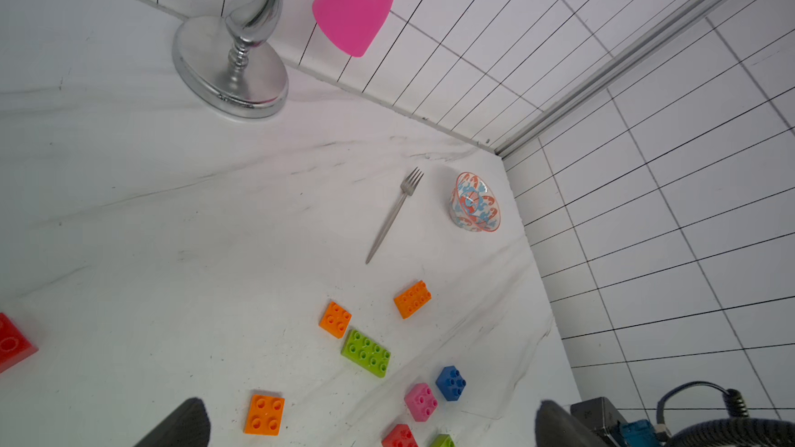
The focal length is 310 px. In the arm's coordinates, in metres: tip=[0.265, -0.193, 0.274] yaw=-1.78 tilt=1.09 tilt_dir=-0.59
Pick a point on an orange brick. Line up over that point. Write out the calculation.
Orange brick: at (414, 298)
Where the gripper would land: (210, 418)
Error right in the picture ≈ 0.248 m
Error up in the picture ≈ 0.153 m
Picture right, in the arm's axes = (cos(yaw), sin(yaw)) = (cos(-1.78), sin(-1.78)) = (-0.208, -0.978)
Picture up, in the arm's axes = (-sin(yaw), cos(yaw)) = (0.978, -0.208)
Move = error right × picture right + error up × picture up = 0.248 × (-0.208, -0.978) + 0.153 × (0.978, -0.208) = (0.098, -0.274) m
Target = tip + move = (0.265, -0.193) + (0.098, -0.274) = (0.363, -0.467) m
Distance to move = √(0.098² + (-0.274)²) = 0.291 m
Already lined up (within 0.02 m)? 0.291 ≥ 0.02, so no
